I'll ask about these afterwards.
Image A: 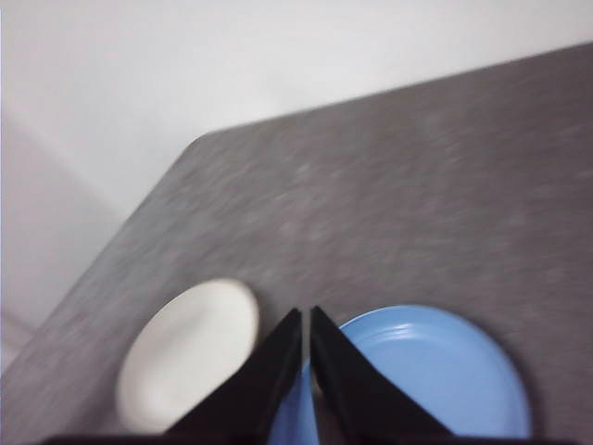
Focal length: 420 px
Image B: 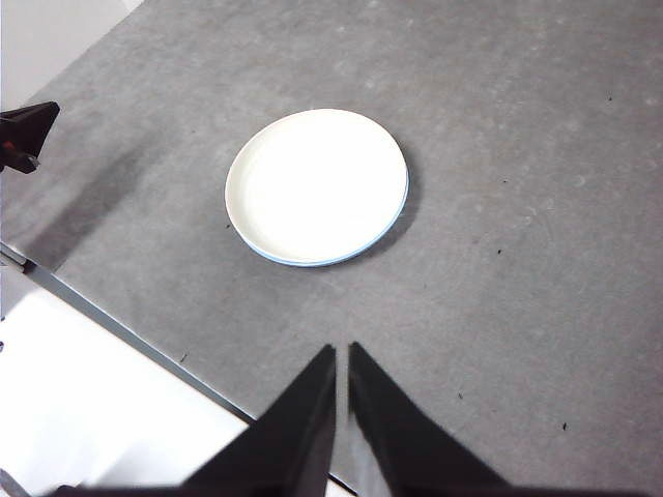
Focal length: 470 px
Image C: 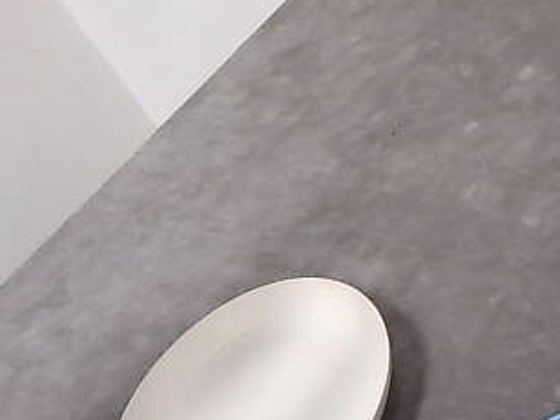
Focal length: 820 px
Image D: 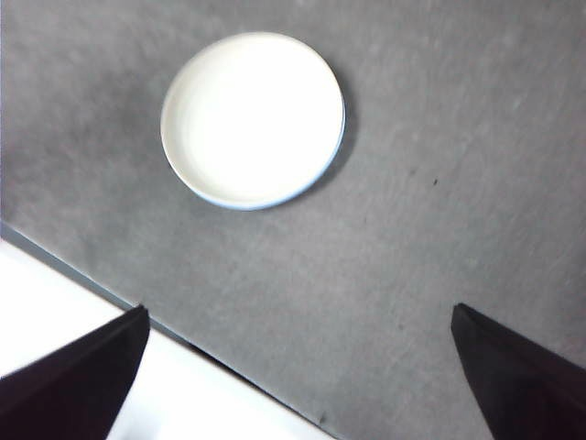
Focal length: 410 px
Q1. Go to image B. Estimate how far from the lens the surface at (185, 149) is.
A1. 0.623 m.

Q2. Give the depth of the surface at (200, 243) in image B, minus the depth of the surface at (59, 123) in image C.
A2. -0.838 m.

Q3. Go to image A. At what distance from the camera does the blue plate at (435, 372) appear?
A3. 0.374 m.

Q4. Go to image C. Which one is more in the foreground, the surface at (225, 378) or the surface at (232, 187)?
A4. The surface at (225, 378).

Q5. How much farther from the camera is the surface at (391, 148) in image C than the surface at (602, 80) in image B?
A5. 0.143 m.

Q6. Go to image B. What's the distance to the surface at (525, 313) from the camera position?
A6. 0.423 m.

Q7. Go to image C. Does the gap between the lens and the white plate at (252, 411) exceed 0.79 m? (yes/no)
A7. No.

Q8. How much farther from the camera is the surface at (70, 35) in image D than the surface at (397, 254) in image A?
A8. 0.103 m.

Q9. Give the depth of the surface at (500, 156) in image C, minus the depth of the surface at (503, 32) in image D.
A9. 0.147 m.

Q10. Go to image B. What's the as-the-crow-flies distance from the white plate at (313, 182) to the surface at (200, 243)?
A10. 0.148 m.

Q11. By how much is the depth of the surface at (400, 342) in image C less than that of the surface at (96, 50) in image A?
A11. 0.434 m.

